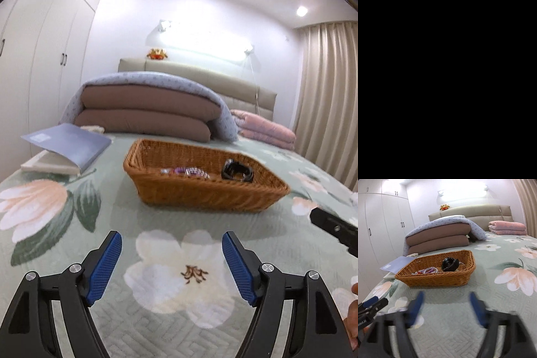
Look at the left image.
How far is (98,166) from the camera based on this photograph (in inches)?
13.98

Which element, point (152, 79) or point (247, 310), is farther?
point (152, 79)

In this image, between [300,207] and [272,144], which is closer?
[300,207]

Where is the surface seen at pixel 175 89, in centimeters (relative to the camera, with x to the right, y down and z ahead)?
(-1.1, -39.7, 67.8)

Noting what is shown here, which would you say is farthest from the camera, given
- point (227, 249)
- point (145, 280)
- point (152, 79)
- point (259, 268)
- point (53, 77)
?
point (53, 77)

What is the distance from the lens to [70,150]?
1.036 feet

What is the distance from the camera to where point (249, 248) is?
0.206 meters

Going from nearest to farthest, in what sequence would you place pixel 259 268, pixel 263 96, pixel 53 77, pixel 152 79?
1. pixel 259 268
2. pixel 152 79
3. pixel 53 77
4. pixel 263 96

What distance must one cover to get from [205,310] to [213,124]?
2.738ft

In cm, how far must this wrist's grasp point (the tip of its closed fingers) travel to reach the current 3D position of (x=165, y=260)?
6.5

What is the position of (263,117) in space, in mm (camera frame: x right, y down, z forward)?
(1049, -777, 1831)

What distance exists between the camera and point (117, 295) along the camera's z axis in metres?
0.121

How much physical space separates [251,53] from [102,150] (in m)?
2.266

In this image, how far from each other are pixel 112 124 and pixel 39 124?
97.5 centimetres

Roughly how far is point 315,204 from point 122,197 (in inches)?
20.11

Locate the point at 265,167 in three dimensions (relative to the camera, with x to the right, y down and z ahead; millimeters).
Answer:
(192, -26, 345)

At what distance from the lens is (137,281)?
141mm

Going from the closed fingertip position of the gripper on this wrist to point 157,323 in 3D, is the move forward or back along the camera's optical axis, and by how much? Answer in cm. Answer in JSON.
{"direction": "back", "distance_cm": 2.3}

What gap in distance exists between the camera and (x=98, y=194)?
25.9cm

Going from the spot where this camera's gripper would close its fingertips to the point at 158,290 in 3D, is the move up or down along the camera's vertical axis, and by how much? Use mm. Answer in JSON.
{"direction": "down", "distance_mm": 64}

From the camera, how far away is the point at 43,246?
0.143 m

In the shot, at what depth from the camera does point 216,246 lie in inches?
8.10

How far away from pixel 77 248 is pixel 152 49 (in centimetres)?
207.2

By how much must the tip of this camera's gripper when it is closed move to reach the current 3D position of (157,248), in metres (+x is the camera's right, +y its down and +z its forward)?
(-0.020, 0.039, 0.057)

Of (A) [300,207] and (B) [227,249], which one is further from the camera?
(A) [300,207]

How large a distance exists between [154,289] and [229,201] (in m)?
0.176

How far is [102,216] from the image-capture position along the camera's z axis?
0.216 metres
